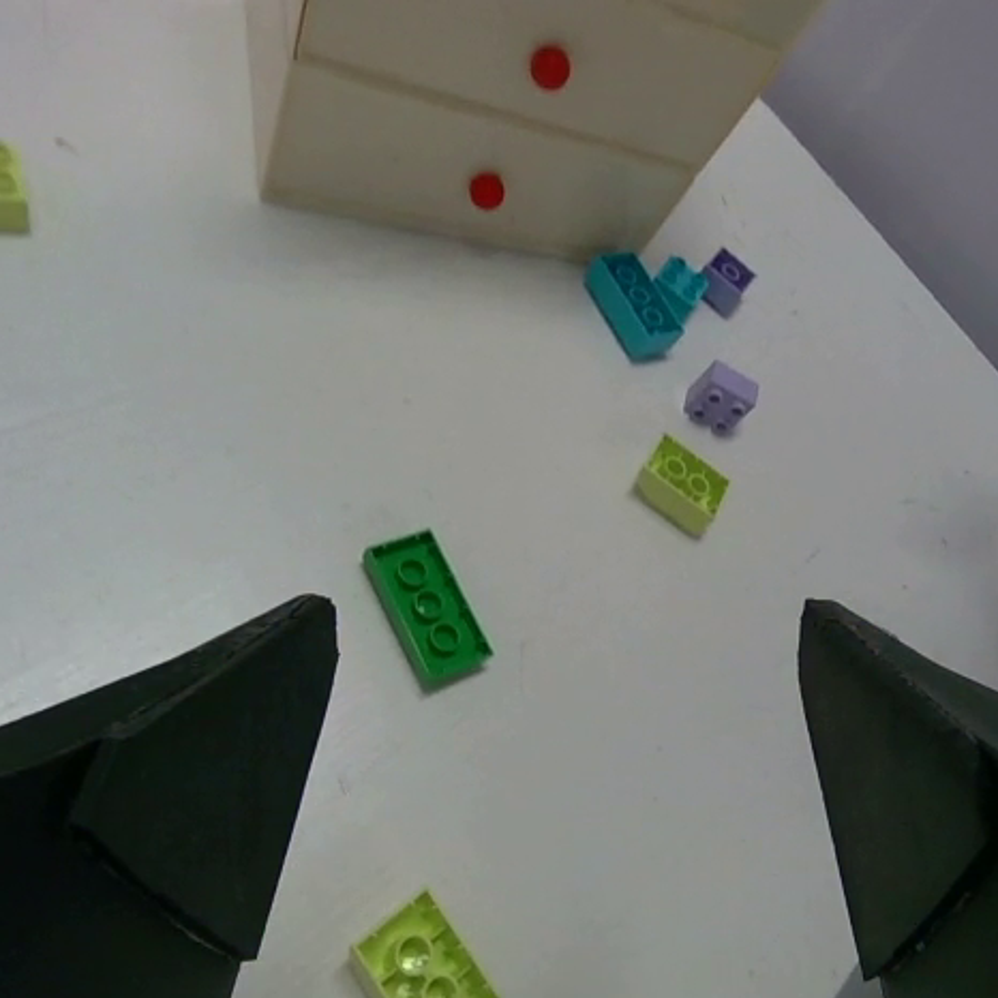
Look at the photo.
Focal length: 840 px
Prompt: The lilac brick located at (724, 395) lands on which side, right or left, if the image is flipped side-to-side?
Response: Left

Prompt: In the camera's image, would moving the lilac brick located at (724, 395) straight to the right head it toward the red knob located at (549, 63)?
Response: No

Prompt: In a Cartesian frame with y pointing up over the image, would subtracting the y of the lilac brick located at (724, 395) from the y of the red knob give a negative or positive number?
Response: Positive

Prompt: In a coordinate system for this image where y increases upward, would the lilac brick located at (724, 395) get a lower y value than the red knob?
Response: Yes

